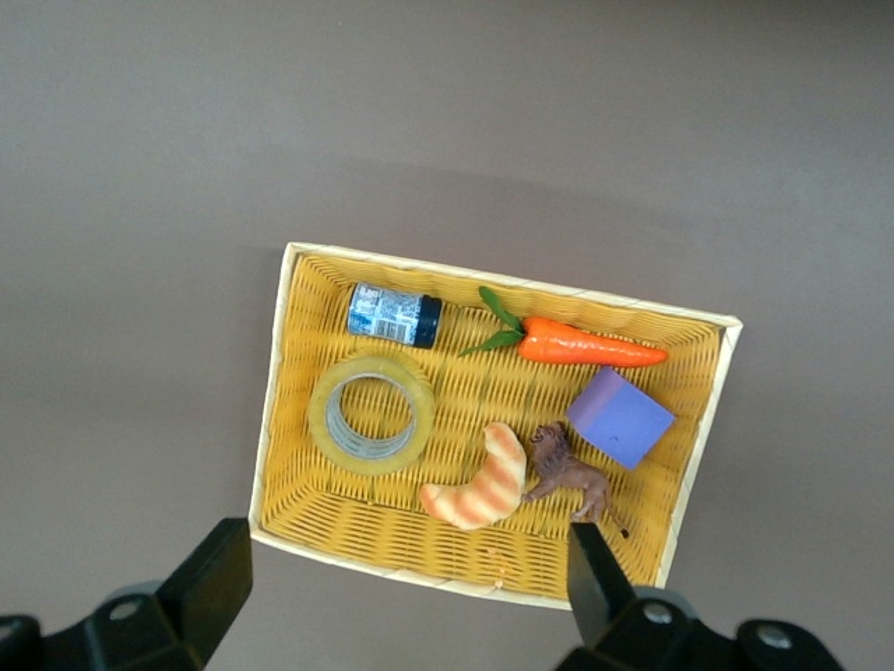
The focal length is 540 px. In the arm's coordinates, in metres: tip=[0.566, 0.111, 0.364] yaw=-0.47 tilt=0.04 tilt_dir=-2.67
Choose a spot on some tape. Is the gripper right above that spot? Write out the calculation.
Tape: at (372, 415)
Where the gripper would land: (443, 352)
Gap right in the picture ≈ -0.063 m
Gap up in the picture ≈ -0.057 m
Picture right, in the arm's axes = (cos(yaw), sin(yaw)) = (cos(-0.47), sin(-0.47)) = (0.892, -0.453)
Picture up, in the arm's axes = (-sin(yaw), cos(yaw)) = (0.453, 0.892)
Move = gap right * picture right + gap up * picture up = -0.063 * (0.892, -0.453) + (-0.057) * (0.453, 0.892) = (-0.082, -0.022) m
Goal = tip + move = (0.566, 0.111) + (-0.082, -0.022) = (0.484, 0.089) m
Length of the move = sqrt((-0.082)^2 + (-0.022)^2) = 0.085 m
Lined up (within 0.02 m)? 0.085 >= 0.02, so no
